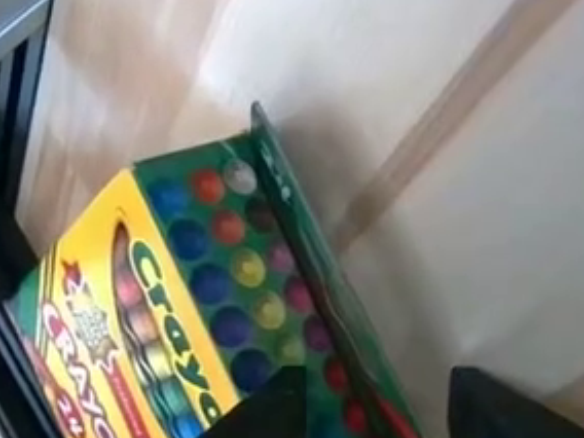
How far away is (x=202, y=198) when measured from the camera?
0.11 meters

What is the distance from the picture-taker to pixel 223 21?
0.416ft

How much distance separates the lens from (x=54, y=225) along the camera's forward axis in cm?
20.9

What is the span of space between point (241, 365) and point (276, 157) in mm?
36

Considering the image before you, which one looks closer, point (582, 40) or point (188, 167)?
point (582, 40)

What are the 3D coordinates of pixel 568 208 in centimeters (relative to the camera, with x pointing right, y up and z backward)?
(3.6, 0.1, -8.6)

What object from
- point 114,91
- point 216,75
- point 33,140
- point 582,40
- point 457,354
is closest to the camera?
point 582,40

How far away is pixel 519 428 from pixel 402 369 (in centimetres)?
3.8

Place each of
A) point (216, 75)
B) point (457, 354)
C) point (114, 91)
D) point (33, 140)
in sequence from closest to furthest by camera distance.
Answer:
point (457, 354)
point (216, 75)
point (114, 91)
point (33, 140)

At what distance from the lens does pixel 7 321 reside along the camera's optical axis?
224 mm

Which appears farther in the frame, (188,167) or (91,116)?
(91,116)

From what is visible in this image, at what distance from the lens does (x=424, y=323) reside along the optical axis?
0.11m

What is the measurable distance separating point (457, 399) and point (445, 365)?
0.01 metres

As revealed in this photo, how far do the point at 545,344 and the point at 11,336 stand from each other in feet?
0.61

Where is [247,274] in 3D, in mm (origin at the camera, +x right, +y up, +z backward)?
(-7, -9, -112)

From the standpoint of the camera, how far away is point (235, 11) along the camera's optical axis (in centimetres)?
12.4

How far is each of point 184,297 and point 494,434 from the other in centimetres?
5.3

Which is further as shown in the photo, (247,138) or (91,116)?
(91,116)

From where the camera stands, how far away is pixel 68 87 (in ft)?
0.58

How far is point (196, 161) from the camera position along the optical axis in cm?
11.6

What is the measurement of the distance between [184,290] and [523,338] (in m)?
0.05

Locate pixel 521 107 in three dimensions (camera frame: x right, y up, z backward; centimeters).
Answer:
(3.0, 1.4, -8.8)

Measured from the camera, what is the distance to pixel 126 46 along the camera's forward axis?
0.502ft
